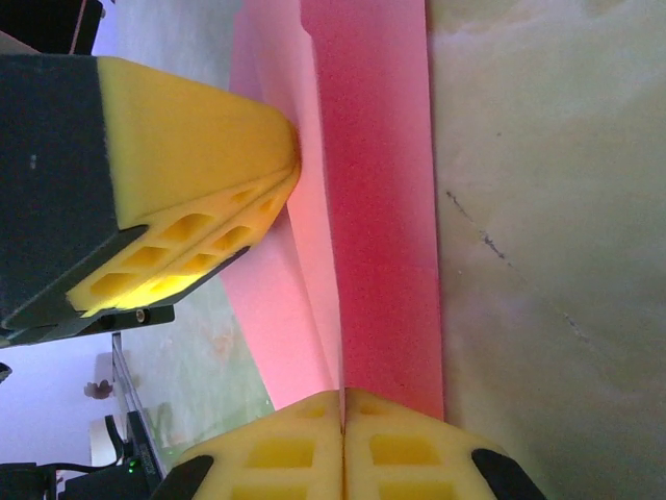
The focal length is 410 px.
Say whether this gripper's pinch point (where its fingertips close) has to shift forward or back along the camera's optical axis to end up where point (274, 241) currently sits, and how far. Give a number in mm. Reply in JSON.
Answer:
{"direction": "forward", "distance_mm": 37}

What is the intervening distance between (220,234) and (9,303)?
0.04m

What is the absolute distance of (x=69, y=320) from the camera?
9.4 cm

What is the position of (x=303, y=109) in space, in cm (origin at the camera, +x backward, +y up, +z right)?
(-10.2, 3.5, -0.8)

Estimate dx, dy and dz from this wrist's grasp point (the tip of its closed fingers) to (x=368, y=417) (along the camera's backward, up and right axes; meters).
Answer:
(0.017, 0.005, 0.004)

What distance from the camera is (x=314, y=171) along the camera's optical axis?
100 millimetres

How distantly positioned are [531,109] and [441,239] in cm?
2.8

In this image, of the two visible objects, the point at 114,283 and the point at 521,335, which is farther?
the point at 114,283

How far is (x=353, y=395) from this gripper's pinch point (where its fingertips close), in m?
0.01

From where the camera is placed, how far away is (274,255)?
5.13 inches

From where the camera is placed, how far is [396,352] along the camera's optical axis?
9.0cm

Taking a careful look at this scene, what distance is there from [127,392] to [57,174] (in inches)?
20.25

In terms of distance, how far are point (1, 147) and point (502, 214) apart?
0.10 m

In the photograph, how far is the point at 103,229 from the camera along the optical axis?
7.4 cm

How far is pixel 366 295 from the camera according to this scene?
0.09m

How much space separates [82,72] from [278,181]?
0.143 ft

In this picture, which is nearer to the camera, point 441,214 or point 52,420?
point 441,214

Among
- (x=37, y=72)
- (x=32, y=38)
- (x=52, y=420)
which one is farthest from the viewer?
(x=52, y=420)

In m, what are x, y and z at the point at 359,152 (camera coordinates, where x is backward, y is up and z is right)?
(-0.092, 0.022, 0.005)

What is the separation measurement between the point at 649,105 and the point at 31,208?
4.12 inches

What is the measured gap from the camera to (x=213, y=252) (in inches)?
4.24

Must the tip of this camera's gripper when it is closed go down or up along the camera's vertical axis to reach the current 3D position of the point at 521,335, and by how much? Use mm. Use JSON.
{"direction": "up", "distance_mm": 22}

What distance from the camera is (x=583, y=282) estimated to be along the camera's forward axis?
6.0cm

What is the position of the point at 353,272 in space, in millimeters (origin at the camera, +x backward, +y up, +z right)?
(-96, -5, 4)

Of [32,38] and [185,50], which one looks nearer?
[32,38]

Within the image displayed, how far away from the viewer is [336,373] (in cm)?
10.6

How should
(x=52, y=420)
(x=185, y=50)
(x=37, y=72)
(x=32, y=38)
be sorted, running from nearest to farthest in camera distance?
1. (x=37, y=72)
2. (x=32, y=38)
3. (x=185, y=50)
4. (x=52, y=420)
